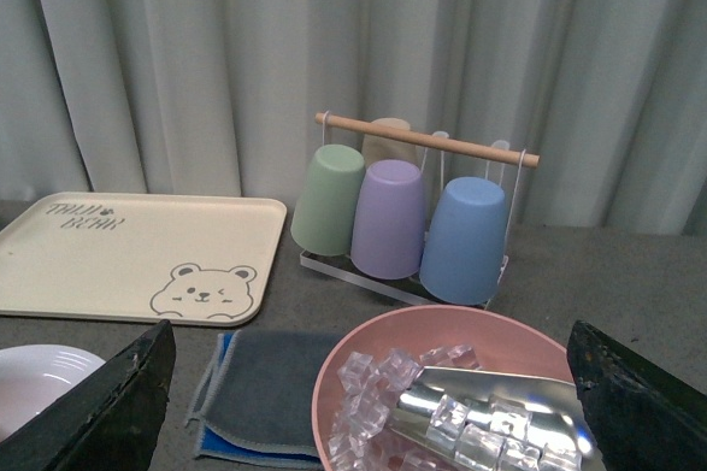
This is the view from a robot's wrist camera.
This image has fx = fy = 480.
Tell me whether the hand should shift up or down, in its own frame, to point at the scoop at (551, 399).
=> It's down.
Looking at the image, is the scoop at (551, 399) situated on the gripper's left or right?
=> Pretty sure it's right.
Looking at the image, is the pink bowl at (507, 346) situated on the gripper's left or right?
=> Pretty sure it's right.
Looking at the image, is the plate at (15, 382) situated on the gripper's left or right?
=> Pretty sure it's left.
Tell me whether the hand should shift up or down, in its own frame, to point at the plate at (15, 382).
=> Move the gripper down.
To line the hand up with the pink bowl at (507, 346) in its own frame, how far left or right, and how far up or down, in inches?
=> Shift 5.4 inches right and 8.0 inches down.
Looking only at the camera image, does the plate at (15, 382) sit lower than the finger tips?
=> Yes.
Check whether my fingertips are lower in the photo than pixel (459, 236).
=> Yes.
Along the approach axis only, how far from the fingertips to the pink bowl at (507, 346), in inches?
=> 8.0 inches ahead.
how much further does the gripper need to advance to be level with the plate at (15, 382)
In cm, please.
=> About 21.6 centimetres.
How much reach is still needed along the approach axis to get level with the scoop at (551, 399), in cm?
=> Approximately 13.4 centimetres.
